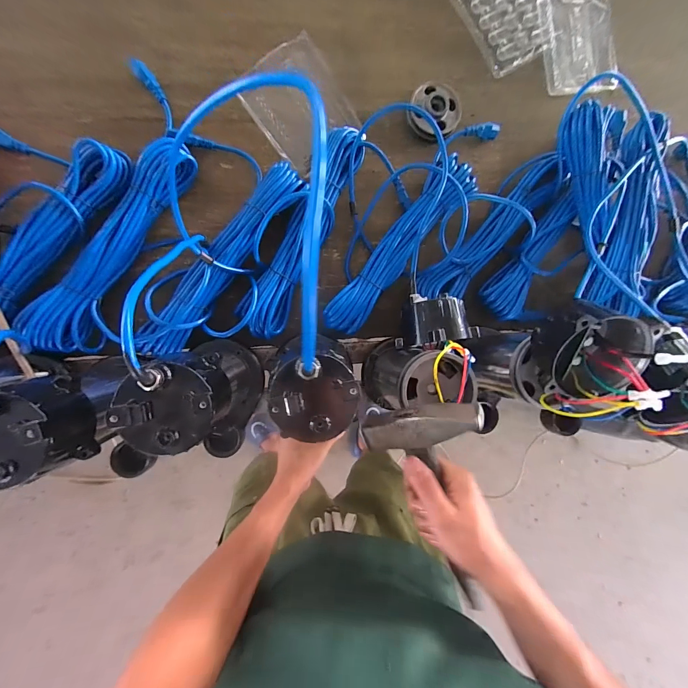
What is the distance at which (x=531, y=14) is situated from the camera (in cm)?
58.2

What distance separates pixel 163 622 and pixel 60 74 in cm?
70.8

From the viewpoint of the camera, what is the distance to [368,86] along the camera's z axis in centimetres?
57.0

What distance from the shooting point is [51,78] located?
476 millimetres

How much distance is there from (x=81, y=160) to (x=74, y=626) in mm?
1741

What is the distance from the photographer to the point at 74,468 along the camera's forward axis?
48.83 inches

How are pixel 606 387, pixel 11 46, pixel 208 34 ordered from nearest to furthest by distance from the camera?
pixel 606 387 → pixel 11 46 → pixel 208 34

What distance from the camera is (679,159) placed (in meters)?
0.61

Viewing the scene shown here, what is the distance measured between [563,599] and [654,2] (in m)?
2.14

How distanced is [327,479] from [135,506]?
0.73 m

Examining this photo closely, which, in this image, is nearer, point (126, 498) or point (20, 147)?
point (20, 147)

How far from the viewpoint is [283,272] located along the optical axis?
1.634 feet

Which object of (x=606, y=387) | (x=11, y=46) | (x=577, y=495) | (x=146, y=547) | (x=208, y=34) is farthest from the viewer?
(x=577, y=495)

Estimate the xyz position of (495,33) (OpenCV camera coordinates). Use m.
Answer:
(0.263, -0.539, 0.582)

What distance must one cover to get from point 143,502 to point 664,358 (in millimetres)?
1534

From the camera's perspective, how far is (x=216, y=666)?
1.024 feet

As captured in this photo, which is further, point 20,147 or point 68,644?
point 68,644

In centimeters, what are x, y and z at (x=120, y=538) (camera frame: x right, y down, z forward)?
(-83.6, 72.5, 124.9)

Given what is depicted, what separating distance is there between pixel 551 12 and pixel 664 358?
2.164ft

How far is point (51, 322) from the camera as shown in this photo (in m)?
0.45

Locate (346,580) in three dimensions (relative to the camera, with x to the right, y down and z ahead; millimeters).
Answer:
(3, 270, 382)

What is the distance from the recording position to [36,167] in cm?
49.5

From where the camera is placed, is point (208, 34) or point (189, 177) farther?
point (208, 34)
